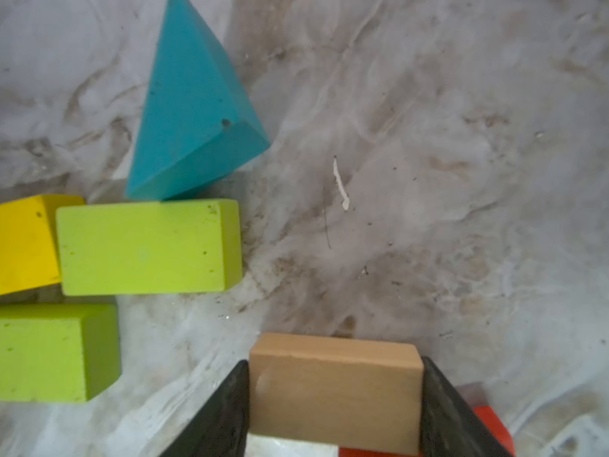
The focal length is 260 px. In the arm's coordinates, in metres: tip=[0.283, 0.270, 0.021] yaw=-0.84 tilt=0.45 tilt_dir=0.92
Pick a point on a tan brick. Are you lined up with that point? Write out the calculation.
Tan brick: at (335, 396)
Spot straight below the gripper: (336, 373)
Error right in the picture ≈ 0.001 m
Error up in the picture ≈ -0.001 m
Picture right, in the arm's axes = (cos(yaw), sin(yaw)) = (cos(-0.84), sin(-0.84)) = (0.667, -0.745)
Picture up, in the arm's axes = (-sin(yaw), cos(yaw)) = (0.745, 0.667)
Move = error right · picture right + error up · picture up = 0.001 · (0.667, -0.745) + (-0.001) · (0.745, 0.667) = (0.000, -0.001) m
Target = tip + move = (0.283, 0.270) + (0.000, -0.001) = (0.283, 0.269) m
Length of the move = √(0.000² + (-0.001)²) = 0.001 m
Lined up (within 0.02 m)? 0.001 < 0.02, so yes
